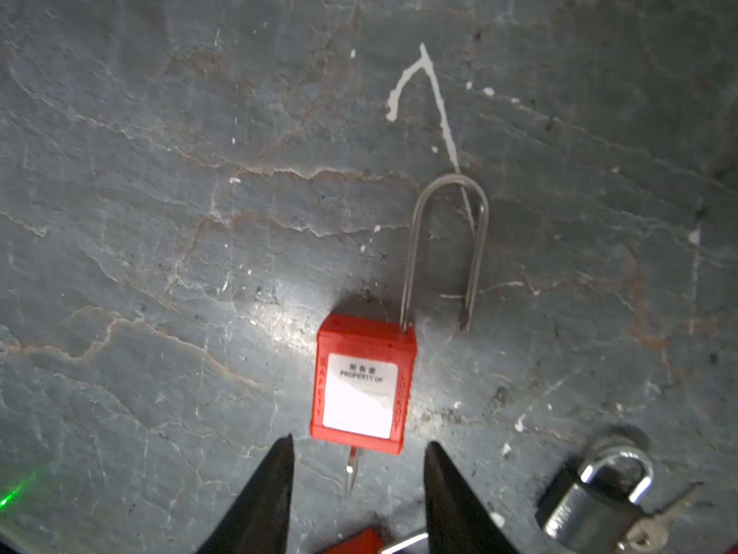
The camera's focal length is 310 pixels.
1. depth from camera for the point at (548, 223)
~12.1 centimeters.
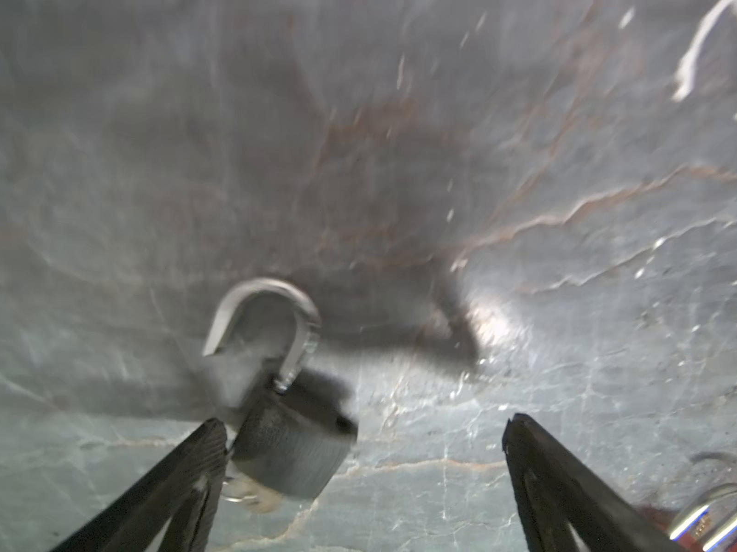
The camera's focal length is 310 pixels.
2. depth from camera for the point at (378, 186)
~7.8 centimeters.
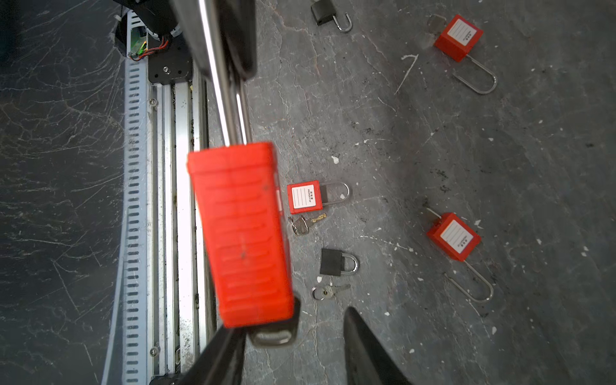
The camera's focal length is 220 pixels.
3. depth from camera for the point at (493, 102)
~30.8 centimeters.
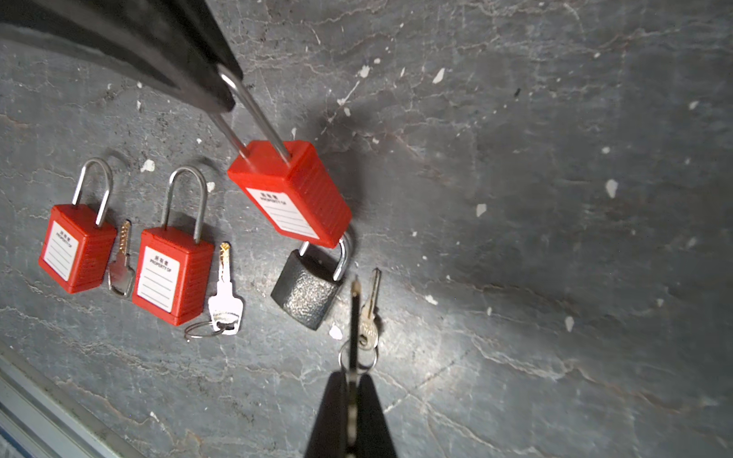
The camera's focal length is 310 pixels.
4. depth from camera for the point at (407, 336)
~16.2 centimeters.
